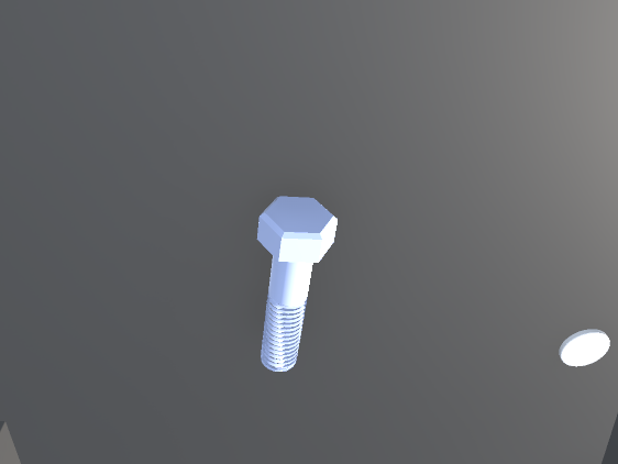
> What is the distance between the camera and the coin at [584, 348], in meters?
0.240
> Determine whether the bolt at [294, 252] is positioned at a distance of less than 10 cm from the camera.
No
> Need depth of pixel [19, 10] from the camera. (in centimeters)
15.1
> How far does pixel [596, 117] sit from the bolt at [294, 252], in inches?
3.6
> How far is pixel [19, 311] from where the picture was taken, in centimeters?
20.6
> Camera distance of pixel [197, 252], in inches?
7.8
